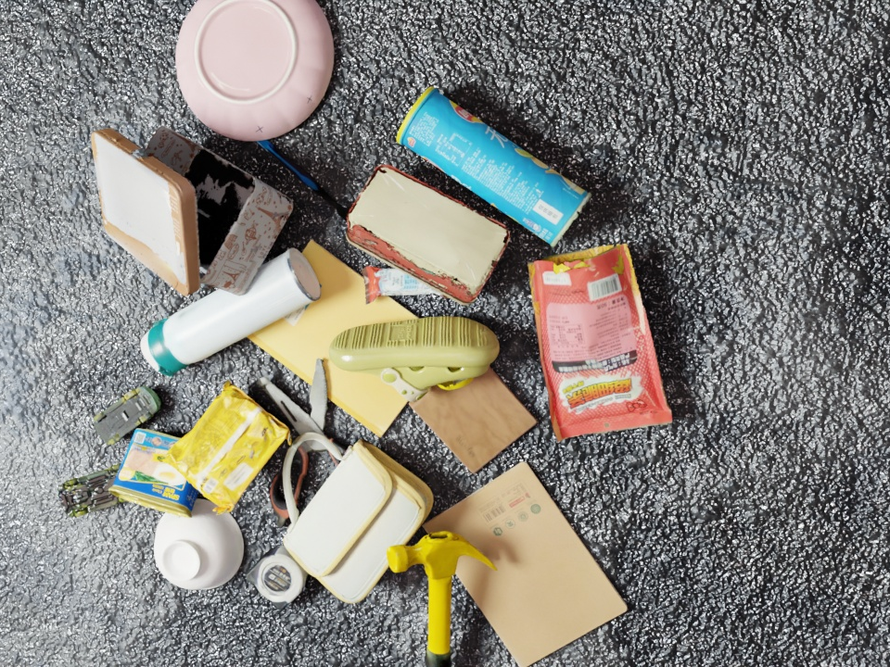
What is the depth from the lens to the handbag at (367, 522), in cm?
99.3
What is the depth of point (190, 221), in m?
0.848
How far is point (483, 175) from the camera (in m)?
0.894
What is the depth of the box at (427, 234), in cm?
93.3
